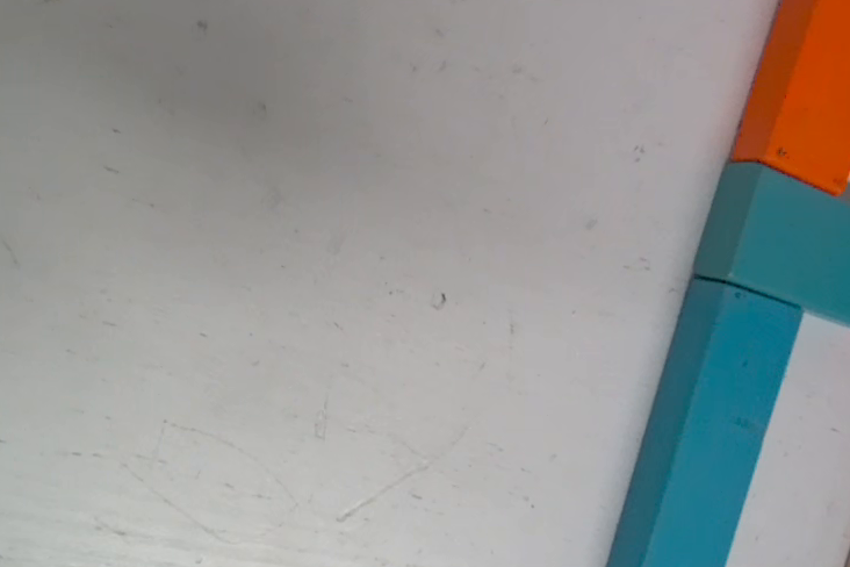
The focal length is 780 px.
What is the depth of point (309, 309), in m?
0.185
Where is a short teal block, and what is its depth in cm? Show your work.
Location: (734, 327)
Endpoints: (643, 440), (752, 473)
Size in the image = sqrt((752 - 643)^2 + (473 - 440)^2) = 114 px
Physical size ≈ 3.2 cm
Distance = focal length * physical size / size in the image = 780 * 3.2 / 114 = 21.9 cm
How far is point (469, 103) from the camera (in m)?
0.187
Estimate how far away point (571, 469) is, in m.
0.216
